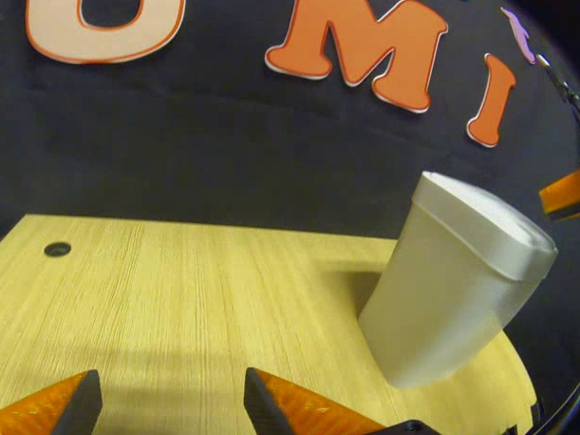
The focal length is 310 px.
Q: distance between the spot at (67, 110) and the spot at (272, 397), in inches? Roughly 21.1 in in a straight line.
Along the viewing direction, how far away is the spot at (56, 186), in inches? Maybe 17.6 in.
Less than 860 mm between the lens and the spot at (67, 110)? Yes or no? Yes.
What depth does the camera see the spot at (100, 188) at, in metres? It's 0.489 m away.
